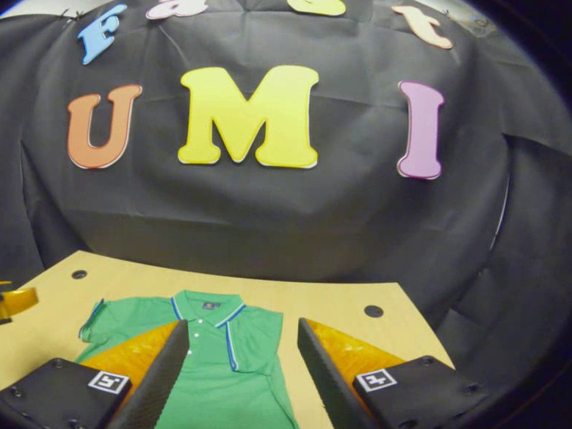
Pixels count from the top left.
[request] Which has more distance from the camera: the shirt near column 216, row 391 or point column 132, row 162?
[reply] point column 132, row 162
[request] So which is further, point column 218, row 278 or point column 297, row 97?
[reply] point column 218, row 278
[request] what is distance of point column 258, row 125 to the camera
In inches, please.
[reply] approx. 21.1 inches
